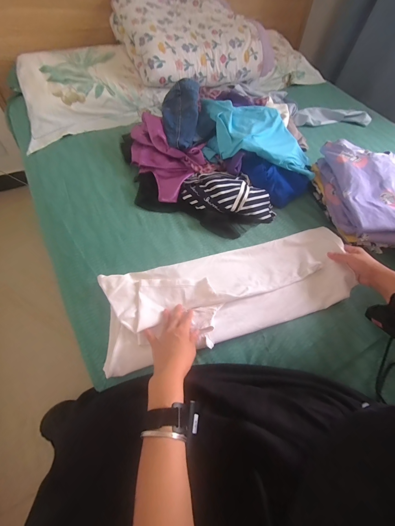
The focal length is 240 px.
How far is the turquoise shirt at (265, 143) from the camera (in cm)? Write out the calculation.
Endpoints: (203, 152), (312, 173)
Actual size ≈ 33.4 cm
Apparent size = sqrt((312 - 203)^2 + (173 - 152)^2) = 111 px
Depth = focal length * actual size / apparent size = 240 * 33.4 / 111 = 72.2 cm
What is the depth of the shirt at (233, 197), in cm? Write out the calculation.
Endpoints: (179, 193), (274, 212)
Actual size ≈ 27.5 cm
Apparent size = sqrt((274 - 179)^2 + (212 - 193)^2) = 97 px
Depth = focal length * actual size / apparent size = 240 * 27.5 / 97 = 68.0 cm
